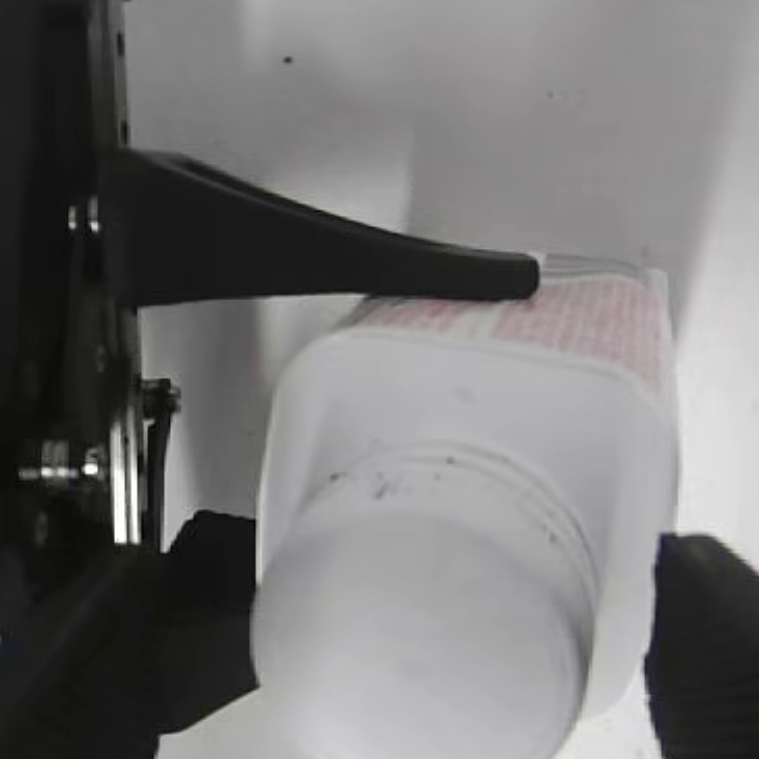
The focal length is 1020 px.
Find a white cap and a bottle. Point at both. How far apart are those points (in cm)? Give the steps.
White cap: at (425, 614), depth ≈ 9.9 cm
Bottle: at (470, 468), depth ≈ 10.7 cm
Difference across the image ≈ 1.4 cm
Depth difference = 10.7 - 9.9 = 0.8 cm
Total distance = √(difference across the image² + depth difference²) = √(1.4² + 0.8²) = 1.6 cm
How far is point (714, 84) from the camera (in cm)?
19.8
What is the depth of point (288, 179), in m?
0.220
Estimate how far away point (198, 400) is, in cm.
23.5
